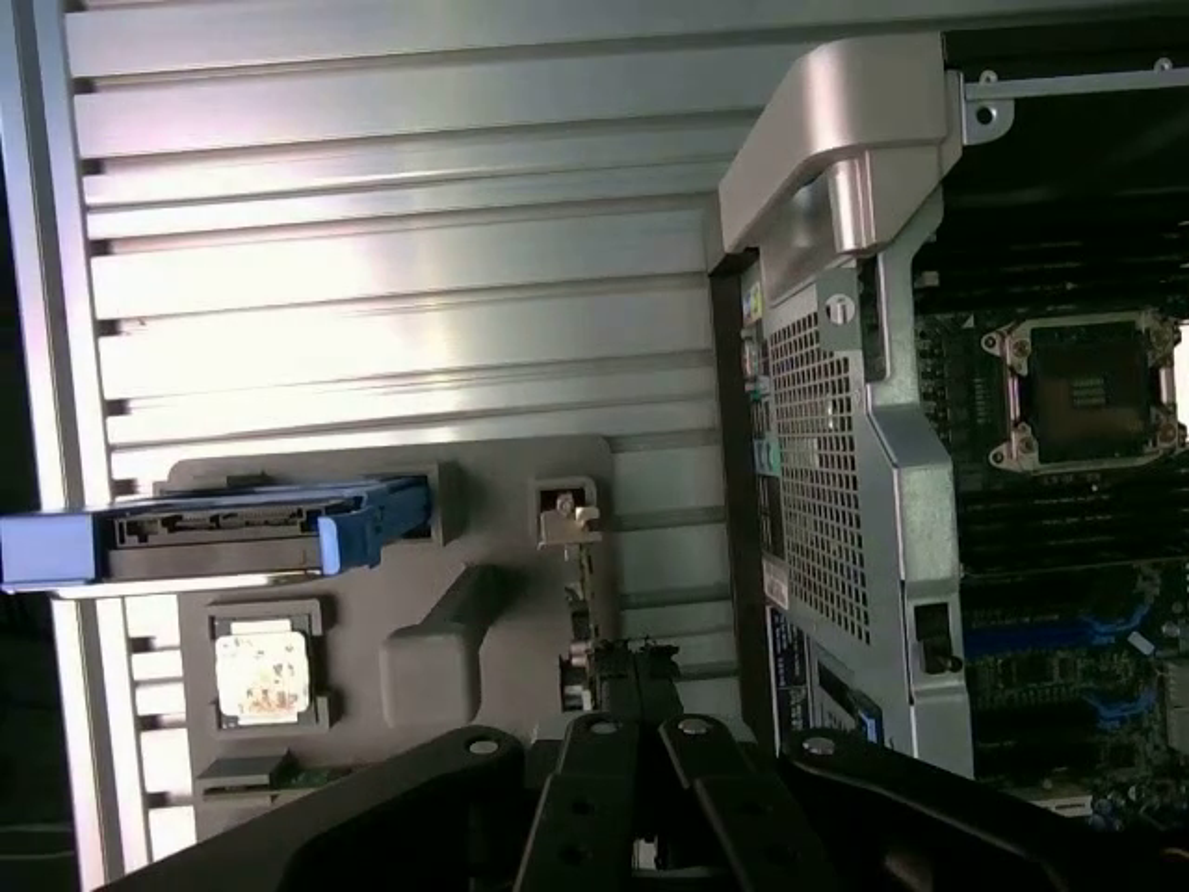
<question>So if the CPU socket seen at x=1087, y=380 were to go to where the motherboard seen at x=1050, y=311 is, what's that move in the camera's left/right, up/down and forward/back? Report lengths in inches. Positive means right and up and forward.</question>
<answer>(-0.7, 1.3, 0.0)</answer>
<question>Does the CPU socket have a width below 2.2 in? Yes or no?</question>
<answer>no</answer>
